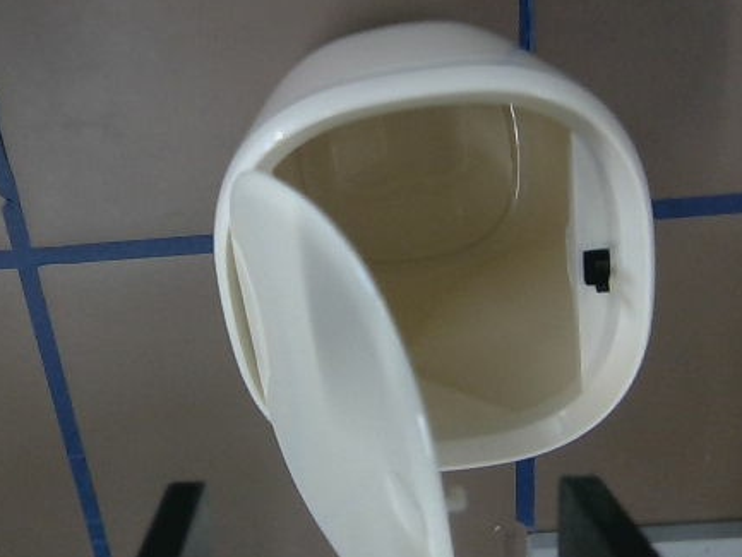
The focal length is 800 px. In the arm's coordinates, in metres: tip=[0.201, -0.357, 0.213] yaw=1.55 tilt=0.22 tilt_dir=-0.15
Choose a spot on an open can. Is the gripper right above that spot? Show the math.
Open can: pixel (489, 276)
Where the gripper would land: (376, 423)
Error right in the image ≈ 0.055 m
Error up in the image ≈ -0.025 m (measured parallel to the ground, though from here the point appears above the landing spot)
Image right, in the arm's axes = (cos(yaw), sin(yaw)) = (cos(1.55), sin(1.55)) = (0.021, 1.000)
Image up, in the arm's axes = (-sin(yaw), cos(yaw)) = (-1.000, 0.021)
Move = error right * image right + error up * image up = 0.055 * (0.021, 1.000) + (-0.025) * (-1.000, 0.021) = (0.026, 0.054) m
Goal = tip + move = (0.201, -0.357) + (0.026, 0.054) = (0.227, -0.303) m
Distance to move = sqrt(0.026^2 + 0.054^2) = 0.060 m
Lined up (within 0.02 m)? 0.060 >= 0.02, so no
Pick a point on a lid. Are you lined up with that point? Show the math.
Lid: pixel (347, 415)
Where the gripper would land: (376, 423)
Error right in the image ≈ -0.007 m
Error up in the image ≈ -0.004 m
Image right, in the arm's axes = (cos(yaw), sin(yaw)) = (cos(1.55), sin(1.55)) = (0.021, 1.000)
Image up, in the arm's axes = (-sin(yaw), cos(yaw)) = (-1.000, 0.021)
Move = error right * image right + error up * image up = -0.007 * (0.021, 1.000) + (-0.004) * (-1.000, 0.021) = (0.004, -0.007) m
Goal = tip + move = (0.201, -0.357) + (0.004, -0.007) = (0.205, -0.364) m
Distance to move = sqrt(0.004^2 + (-0.007)^2) = 0.008 m
Lined up (within 0.02 m)? 0.008 < 0.02, so yes
